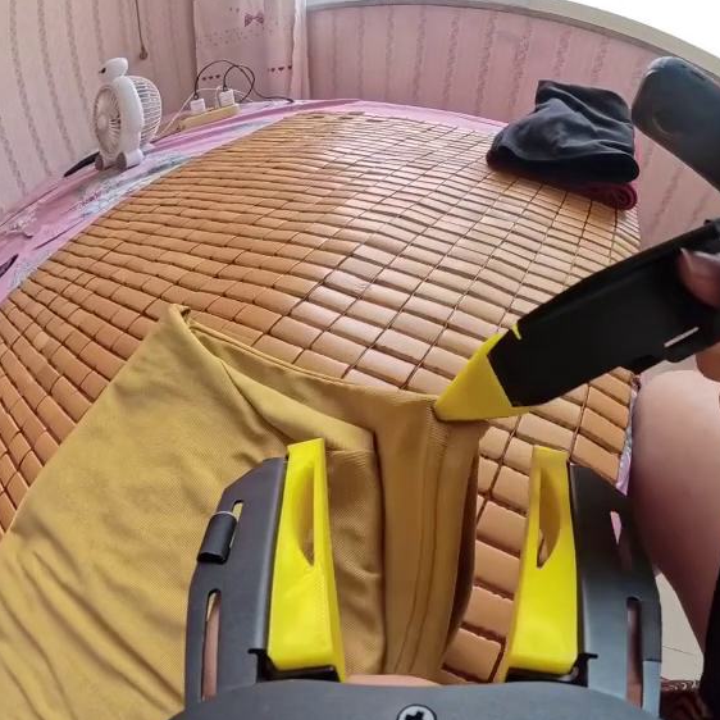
Q: Out of point (555, 615) and point (361, 288), which one is the farther away?
A: point (361, 288)
Q: Estimate depth: point (269, 516). I need it in centimeters. Number only.
A: 8.7
Q: From where this photo was taken, how far away is point (556, 645), in centimeters? Number only.
A: 4.6
Q: Please report the distance between the lens and point (687, 390). I need it in centimeters. Number only.
A: 21.4
Q: I want to know how far point (224, 205) is from the camera. I need it in centimeters. Number only.
A: 49.7
